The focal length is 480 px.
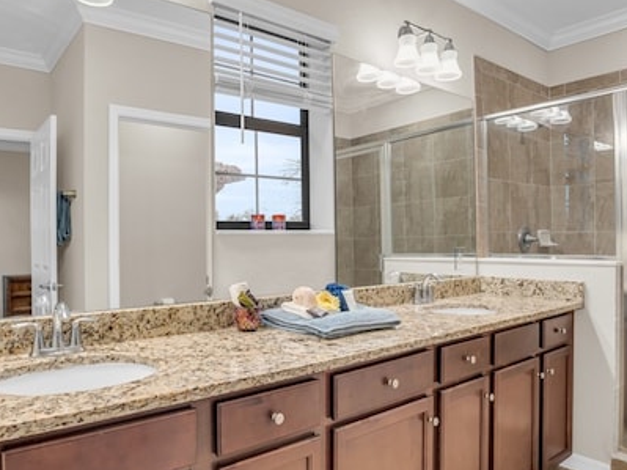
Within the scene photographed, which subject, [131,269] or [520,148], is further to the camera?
[520,148]

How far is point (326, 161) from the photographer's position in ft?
7.55

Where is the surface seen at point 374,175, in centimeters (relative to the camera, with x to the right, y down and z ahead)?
(30, -31, 256)

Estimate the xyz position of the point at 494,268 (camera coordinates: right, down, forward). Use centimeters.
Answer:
(109, 21, 314)

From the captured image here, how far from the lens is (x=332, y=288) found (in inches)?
81.3

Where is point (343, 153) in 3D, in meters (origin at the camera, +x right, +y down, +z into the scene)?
(0.13, -0.40, 2.38)

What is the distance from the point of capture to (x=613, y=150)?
2811 millimetres

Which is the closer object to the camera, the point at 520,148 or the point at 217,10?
the point at 217,10

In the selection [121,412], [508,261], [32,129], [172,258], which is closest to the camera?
[121,412]

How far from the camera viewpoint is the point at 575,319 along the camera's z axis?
279 centimetres

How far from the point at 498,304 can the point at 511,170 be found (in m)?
1.09

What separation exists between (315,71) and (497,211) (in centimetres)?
168

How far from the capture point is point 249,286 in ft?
6.35

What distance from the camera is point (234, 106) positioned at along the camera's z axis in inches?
76.4

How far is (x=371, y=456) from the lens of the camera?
152cm

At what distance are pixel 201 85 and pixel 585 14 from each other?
3036mm

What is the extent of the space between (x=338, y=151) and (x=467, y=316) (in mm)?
945

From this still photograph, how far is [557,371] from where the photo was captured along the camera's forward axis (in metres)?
2.58

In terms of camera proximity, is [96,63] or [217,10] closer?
[96,63]

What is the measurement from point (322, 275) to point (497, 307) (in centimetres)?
94

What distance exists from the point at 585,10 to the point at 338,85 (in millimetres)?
2191

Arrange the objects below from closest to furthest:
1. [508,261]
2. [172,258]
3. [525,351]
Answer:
[172,258] < [525,351] < [508,261]

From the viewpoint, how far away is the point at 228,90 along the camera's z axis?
192 cm
